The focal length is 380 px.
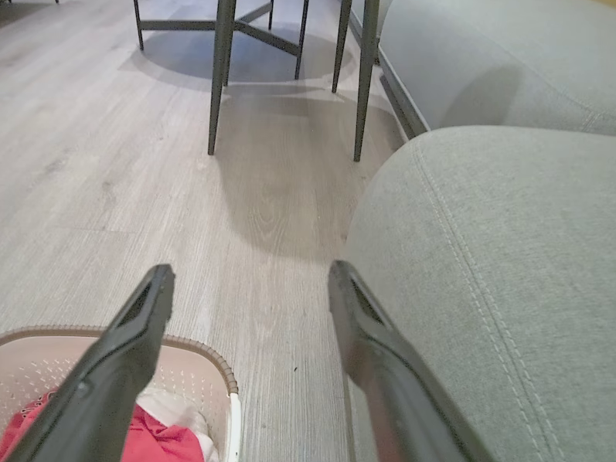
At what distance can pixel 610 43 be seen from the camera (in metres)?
0.699

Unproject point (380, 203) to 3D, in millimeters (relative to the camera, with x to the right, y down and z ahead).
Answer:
(76, -30, 427)

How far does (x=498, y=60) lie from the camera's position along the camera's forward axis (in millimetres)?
733

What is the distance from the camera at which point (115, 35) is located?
5.394ft

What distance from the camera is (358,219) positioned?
484 millimetres

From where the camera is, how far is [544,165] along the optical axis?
0.360 m

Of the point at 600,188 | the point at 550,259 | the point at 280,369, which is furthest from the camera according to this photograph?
the point at 280,369

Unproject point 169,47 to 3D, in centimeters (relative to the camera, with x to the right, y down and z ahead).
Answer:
(-60.8, -81.7, 156.9)

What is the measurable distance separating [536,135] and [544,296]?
0.705ft

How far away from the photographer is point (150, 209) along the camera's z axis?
2.557 ft

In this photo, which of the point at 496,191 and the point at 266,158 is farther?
the point at 266,158

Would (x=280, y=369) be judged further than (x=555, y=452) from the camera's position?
Yes

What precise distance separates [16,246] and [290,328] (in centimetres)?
54.9

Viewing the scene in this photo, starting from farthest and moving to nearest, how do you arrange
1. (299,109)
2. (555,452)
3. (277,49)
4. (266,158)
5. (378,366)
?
(277,49) > (299,109) > (266,158) > (555,452) > (378,366)

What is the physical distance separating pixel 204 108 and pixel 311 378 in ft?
2.993

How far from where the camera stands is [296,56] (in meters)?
1.455

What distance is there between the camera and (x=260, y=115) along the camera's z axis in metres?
1.146

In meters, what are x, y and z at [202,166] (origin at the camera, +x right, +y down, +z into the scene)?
(-0.265, -0.163, 0.921)

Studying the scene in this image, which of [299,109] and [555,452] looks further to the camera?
[299,109]

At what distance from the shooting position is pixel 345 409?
0.530 meters

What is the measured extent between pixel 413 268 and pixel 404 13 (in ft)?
3.883

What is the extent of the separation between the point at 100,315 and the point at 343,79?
1188 mm

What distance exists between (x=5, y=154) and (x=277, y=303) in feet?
2.723
